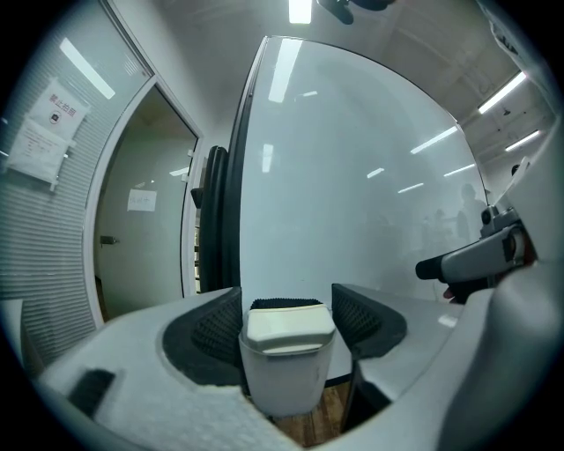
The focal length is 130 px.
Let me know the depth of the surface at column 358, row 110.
17.2 cm

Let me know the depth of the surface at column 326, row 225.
14.0 cm

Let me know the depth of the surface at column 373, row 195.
15.1 cm

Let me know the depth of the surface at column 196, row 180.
130.2 cm

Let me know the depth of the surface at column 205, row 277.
10.9 cm

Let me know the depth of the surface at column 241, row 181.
13.6 cm

